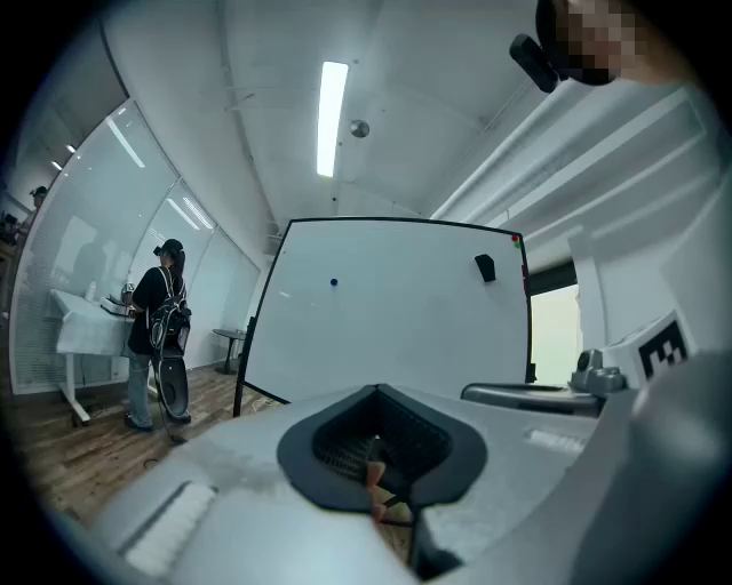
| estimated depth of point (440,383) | 551 mm. |
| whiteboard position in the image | (400,333) |
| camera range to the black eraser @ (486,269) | 604 mm. |
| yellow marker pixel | Not found. |
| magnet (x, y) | (334,282) |
